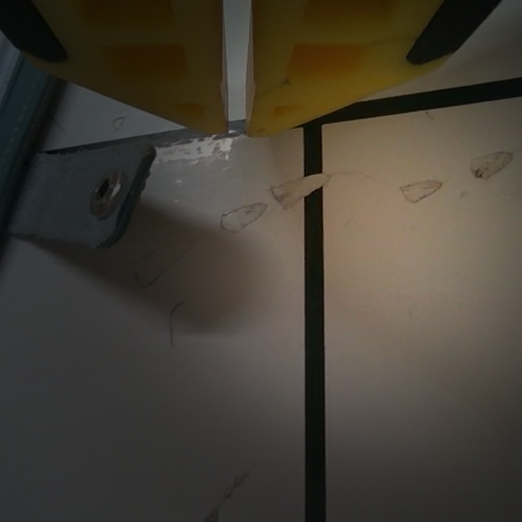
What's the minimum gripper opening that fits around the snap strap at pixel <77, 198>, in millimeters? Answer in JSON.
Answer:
{"result_mm": 23}
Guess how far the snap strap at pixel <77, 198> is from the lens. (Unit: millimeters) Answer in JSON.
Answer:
{"result_mm": 114}
